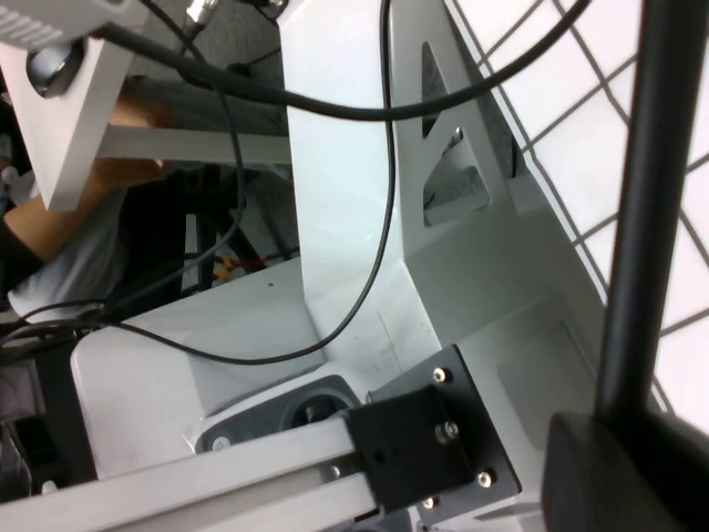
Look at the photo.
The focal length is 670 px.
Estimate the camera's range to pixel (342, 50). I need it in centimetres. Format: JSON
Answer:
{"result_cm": 39.7}
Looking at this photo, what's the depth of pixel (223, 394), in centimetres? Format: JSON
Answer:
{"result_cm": 49.3}
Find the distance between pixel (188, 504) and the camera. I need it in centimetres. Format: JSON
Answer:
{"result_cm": 22.6}
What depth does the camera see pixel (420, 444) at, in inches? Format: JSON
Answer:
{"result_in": 11.3}
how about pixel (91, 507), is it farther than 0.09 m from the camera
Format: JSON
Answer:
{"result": true}
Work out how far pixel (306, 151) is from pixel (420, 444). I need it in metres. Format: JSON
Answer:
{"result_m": 0.256}
